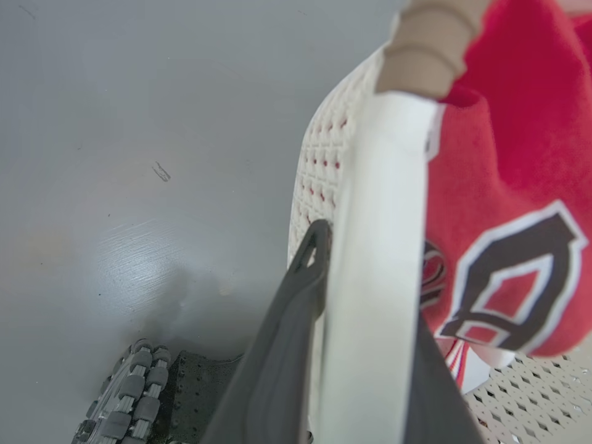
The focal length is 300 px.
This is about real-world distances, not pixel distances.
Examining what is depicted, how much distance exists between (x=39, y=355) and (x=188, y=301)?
0.172 metres

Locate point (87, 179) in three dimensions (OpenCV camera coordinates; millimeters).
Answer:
(-221, -46, 343)

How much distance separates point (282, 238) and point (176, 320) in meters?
0.170

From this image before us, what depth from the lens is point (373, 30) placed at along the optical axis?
346 mm

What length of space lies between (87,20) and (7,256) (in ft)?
0.839

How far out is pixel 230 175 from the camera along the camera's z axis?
0.378m

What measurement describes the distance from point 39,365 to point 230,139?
13.69 inches

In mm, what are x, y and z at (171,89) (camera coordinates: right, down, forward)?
(-135, -144, 337)

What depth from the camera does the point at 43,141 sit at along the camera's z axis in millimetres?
321

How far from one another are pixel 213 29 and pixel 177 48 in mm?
43

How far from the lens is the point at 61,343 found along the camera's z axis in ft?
1.241

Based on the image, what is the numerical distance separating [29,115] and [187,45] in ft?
0.548

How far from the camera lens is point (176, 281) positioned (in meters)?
0.398

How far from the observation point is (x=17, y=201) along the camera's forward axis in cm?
32.9

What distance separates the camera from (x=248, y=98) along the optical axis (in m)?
0.357

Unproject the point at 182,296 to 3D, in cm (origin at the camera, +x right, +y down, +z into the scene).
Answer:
(-14.2, 9.4, 40.4)

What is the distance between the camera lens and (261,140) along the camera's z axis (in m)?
0.373

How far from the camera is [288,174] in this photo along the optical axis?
39.1cm
